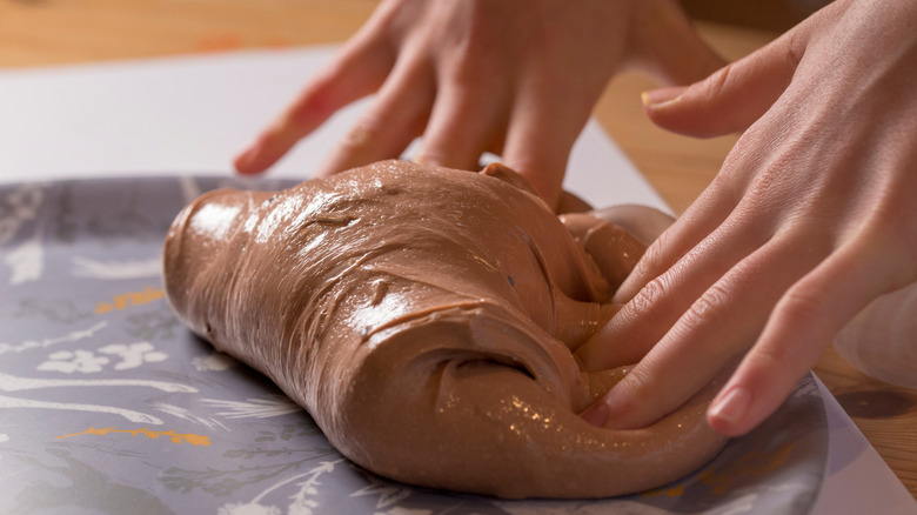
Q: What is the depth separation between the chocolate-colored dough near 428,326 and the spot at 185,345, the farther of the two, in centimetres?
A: 10.8
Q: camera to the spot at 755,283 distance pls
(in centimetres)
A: 38.8
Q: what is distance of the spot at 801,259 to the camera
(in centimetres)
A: 38.6
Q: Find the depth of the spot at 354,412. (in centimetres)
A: 38.3
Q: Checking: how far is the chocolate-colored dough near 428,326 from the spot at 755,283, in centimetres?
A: 9.4
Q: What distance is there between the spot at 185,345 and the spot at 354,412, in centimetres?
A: 12.6
